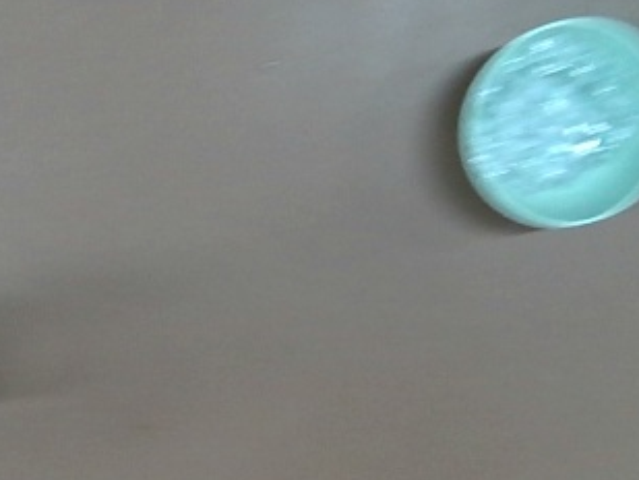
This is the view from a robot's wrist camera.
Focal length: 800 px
**Question:** Camera distance of pixel (478, 11) in centimetres? Number only.
**Answer:** 59.8

**Question:** So how far away from us is pixel (404, 30) in this picture in centimetres? Number only.
**Answer:** 59.5

**Question:** What depth would a depth sensor at the camera report for pixel (424, 267) in centimetres? Number only.
**Answer:** 62.1

**Question:** I'd like to know the distance between pixel (424, 267) and pixel (404, 30). [centimetres] Number only.
**Answer:** 17.3

**Question:** What's the distance from my viewpoint to pixel (431, 325) in centimetres? Number only.
**Answer:** 62.8

**Question:** How far apart are pixel (356, 193) and pixel (226, 110) in real space, point to point in centimetres? Number only.
**Answer:** 11.4

**Question:** please estimate depth for pixel (168, 348)
[centimetres] Number only.
**Answer:** 61.1

